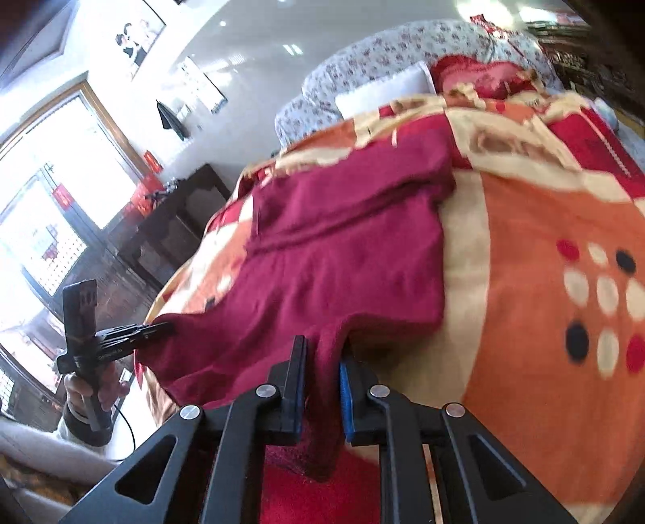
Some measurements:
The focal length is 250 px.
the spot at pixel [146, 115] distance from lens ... 149 centimetres.
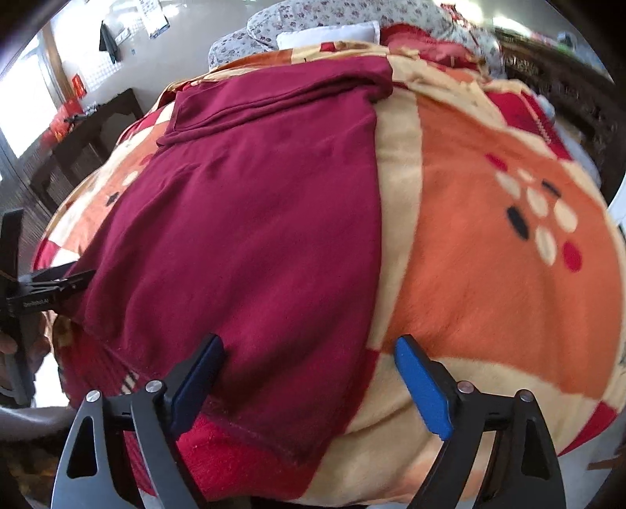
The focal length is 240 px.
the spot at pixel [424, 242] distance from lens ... 14 centimetres.
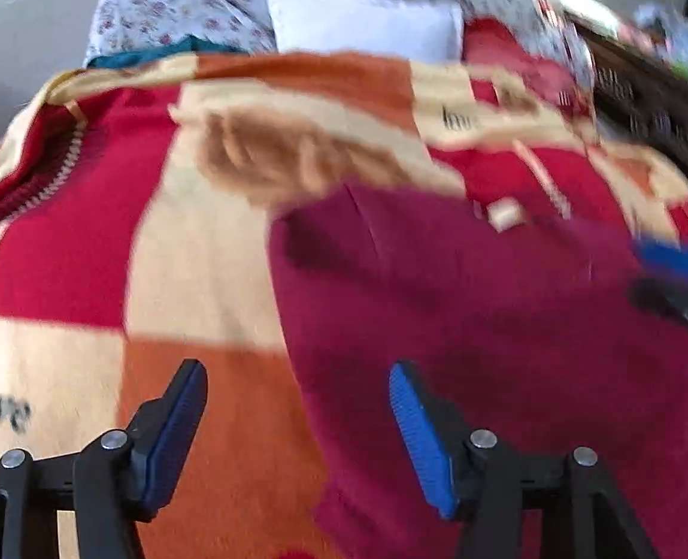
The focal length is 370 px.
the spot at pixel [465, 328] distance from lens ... 18 centimetres.
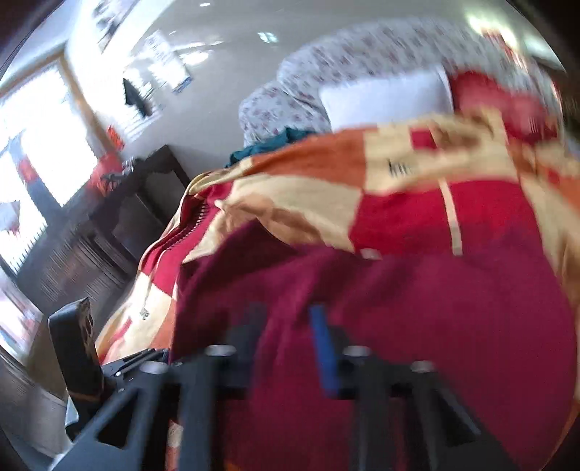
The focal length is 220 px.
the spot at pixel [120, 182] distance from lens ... 118 centimetres.
